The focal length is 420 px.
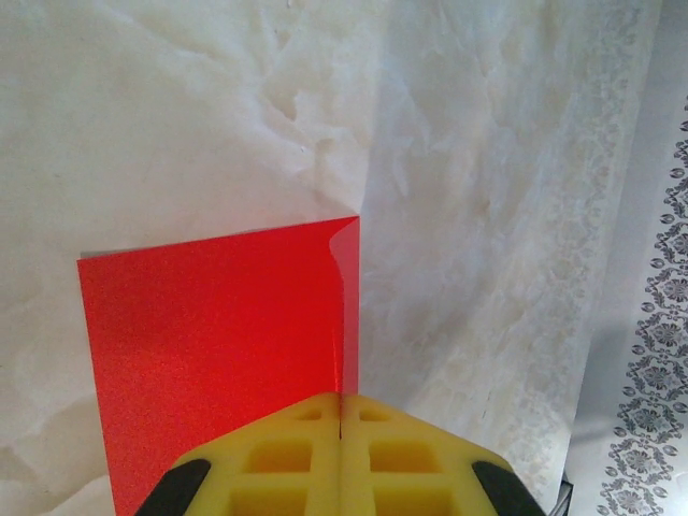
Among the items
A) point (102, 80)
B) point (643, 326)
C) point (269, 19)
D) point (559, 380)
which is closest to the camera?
point (102, 80)

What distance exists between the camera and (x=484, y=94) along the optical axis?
0.221m

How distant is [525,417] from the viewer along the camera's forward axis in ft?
1.249

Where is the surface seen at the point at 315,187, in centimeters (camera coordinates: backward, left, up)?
(-14.6, 0.7, 2.5)

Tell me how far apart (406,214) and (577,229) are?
0.947 ft

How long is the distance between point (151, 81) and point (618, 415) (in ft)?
2.282

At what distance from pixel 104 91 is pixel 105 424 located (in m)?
0.081

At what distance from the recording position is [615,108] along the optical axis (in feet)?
1.389

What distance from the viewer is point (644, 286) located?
0.562 metres

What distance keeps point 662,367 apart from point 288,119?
24.94 inches

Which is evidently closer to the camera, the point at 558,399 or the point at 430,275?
the point at 430,275

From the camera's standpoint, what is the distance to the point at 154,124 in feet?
0.338

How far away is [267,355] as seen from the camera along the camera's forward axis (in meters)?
0.140

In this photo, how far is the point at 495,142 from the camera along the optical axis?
239 mm

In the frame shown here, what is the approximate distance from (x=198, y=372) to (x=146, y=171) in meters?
0.058

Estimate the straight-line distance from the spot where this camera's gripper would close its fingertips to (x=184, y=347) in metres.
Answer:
0.051

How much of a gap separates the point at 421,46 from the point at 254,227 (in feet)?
0.358

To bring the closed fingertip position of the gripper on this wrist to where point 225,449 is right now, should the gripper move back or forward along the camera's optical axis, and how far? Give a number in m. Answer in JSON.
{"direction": "back", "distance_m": 0.026}

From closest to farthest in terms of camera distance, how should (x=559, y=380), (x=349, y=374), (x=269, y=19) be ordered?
1. (x=269, y=19)
2. (x=349, y=374)
3. (x=559, y=380)

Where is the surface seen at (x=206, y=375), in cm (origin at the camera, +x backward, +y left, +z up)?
(-12.5, 3.9, -3.4)

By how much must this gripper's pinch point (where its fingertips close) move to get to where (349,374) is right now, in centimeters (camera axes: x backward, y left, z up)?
(-8.5, -0.5, -1.3)

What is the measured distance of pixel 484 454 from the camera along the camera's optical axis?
0.220 ft

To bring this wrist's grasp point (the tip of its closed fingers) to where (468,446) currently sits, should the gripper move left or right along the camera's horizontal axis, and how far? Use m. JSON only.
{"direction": "right", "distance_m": 0.021}

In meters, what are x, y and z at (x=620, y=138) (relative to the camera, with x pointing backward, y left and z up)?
(-0.462, -0.314, 0.136)

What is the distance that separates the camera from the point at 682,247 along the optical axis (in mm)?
536

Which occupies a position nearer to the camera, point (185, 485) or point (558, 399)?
point (185, 485)

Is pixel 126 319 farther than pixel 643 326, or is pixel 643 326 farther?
pixel 643 326
